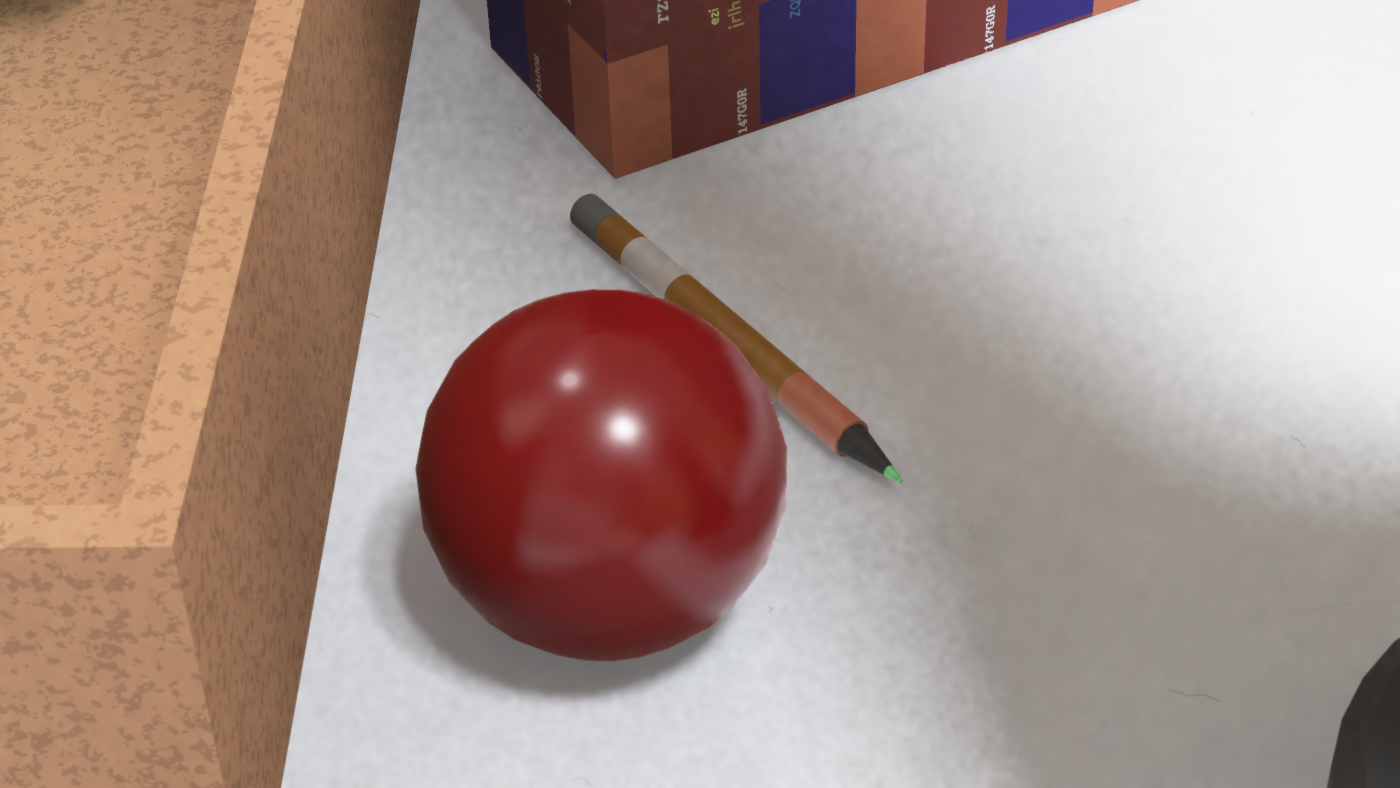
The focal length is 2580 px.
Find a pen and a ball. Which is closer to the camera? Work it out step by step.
Pen: at (755, 346), depth ~ 45.3 cm
Ball: at (602, 474), depth ~ 36.7 cm
Compare the depths: 36.7 < 45.3
Closer: ball
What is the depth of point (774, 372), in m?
0.448
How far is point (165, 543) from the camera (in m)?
0.318
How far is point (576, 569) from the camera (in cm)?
37.1
